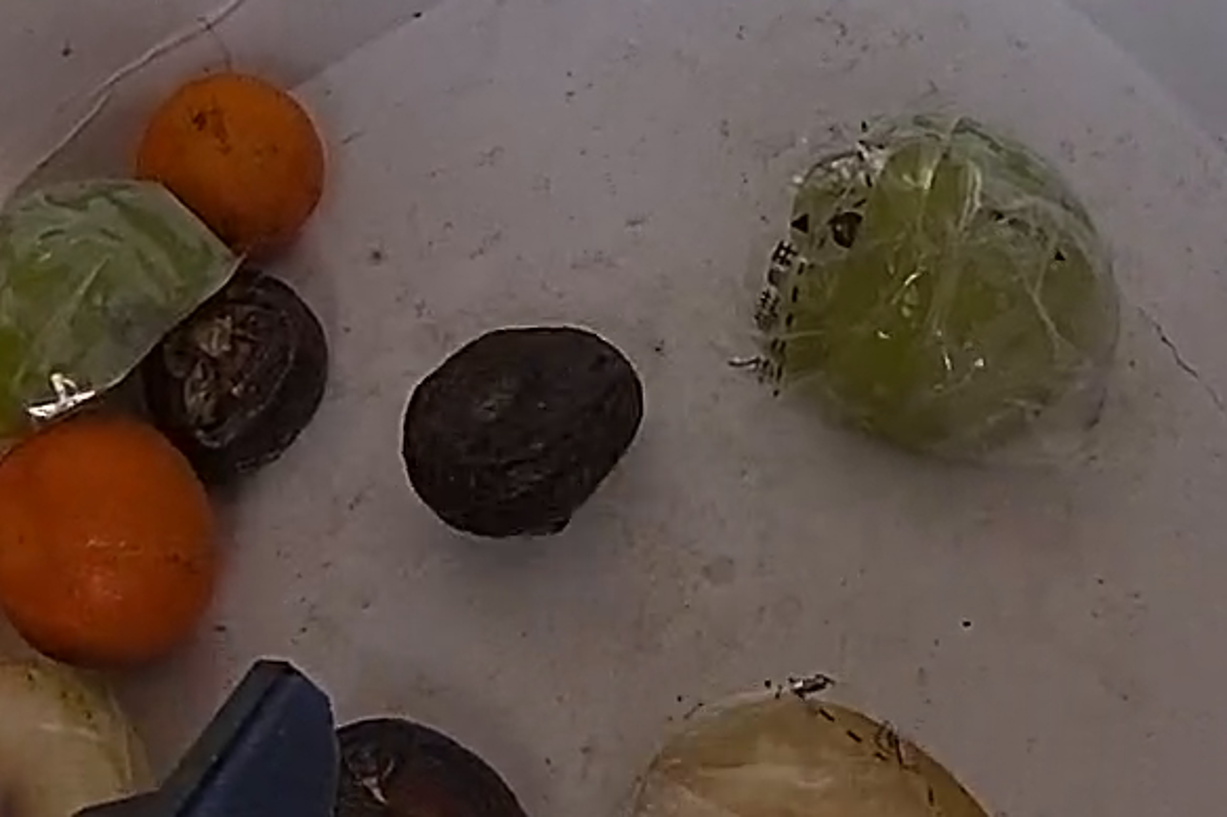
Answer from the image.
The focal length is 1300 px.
Reading the photo row by row from the bottom, which of the wrinkled dark fruit at pixel x=511, y=431 or the slippery plastic-wrapped green fruit at pixel x=944, y=280 would you reach first?
A. the slippery plastic-wrapped green fruit
B. the wrinkled dark fruit
B.
Moving the slippery plastic-wrapped green fruit at pixel x=944, y=280 only sideways to close the gap with the bagged green fruit at pixel x=68, y=290, does it go left or right?
A. right
B. left
B.
Which horizontal direction in the image must a gripper holding the wrinkled dark fruit at pixel x=511, y=431 go to deliver it to the slippery plastic-wrapped green fruit at pixel x=944, y=280, right or left?
A. left
B. right
B.
Which way would a fan aimed from the wrinkled dark fruit at pixel x=511, y=431 at the bagged green fruit at pixel x=68, y=290 push the air, right or left as seen by the camera?
A. left
B. right
A.
